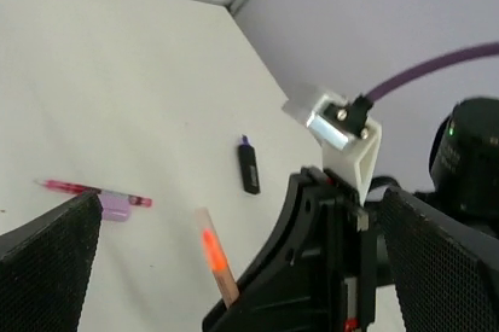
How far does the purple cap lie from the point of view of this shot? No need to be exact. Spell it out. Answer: forty-seven centimetres
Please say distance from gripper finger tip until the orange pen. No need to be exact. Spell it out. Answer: seventeen centimetres
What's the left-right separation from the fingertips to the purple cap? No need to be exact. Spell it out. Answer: twelve centimetres to the left
